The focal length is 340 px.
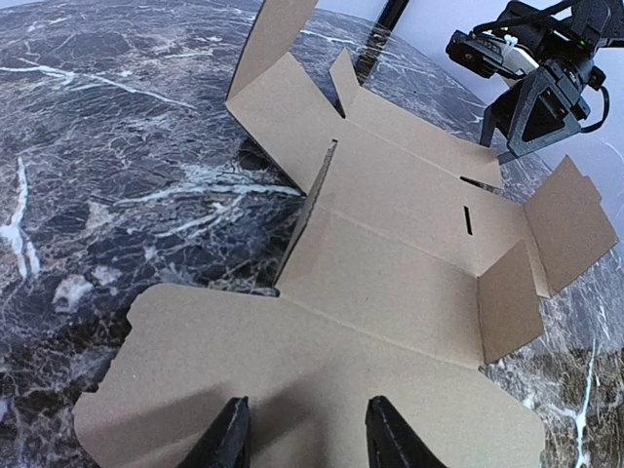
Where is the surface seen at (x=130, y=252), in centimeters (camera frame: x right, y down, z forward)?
(-6.8, 0.6, 11.9)

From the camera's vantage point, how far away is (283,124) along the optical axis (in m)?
0.18

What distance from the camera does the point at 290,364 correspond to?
0.12 meters

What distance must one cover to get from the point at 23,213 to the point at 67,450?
9.6 cm

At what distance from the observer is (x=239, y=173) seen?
16.6 cm

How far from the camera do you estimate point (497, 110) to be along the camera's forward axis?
0.28 m

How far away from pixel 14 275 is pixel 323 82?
0.875 feet

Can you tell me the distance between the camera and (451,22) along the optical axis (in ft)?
1.77

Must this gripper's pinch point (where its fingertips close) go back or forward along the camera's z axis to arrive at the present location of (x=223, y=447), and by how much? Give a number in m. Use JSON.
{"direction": "back", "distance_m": 0.028}

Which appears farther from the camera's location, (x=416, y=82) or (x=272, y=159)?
(x=416, y=82)

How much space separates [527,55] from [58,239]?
1.271ft

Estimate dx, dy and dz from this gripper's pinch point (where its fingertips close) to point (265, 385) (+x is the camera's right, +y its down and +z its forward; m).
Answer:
(-0.016, -0.002, 0.014)

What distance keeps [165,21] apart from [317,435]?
34.6 centimetres

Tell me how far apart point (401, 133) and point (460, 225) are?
0.10 meters

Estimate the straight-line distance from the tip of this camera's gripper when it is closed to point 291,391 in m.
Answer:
0.02

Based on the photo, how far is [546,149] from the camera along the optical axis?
475mm

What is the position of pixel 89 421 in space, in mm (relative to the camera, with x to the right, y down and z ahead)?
(-66, 58, 78)

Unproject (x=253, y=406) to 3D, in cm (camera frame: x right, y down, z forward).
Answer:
(-1.7, 5.7, 10.1)

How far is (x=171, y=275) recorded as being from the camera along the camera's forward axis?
12.0cm

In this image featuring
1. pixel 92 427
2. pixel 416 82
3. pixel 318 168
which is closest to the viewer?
pixel 92 427

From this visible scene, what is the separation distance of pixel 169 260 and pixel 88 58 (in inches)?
7.24

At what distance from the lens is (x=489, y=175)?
0.843 feet

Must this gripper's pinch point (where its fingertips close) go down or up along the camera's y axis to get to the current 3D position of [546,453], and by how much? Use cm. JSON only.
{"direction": "down", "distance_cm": 6.7}

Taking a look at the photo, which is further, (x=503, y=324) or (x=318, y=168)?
(x=318, y=168)

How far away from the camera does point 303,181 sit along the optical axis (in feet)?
0.58

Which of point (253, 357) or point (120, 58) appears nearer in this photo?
point (253, 357)

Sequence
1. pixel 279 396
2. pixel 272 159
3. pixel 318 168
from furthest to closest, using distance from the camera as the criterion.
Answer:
pixel 318 168 → pixel 272 159 → pixel 279 396
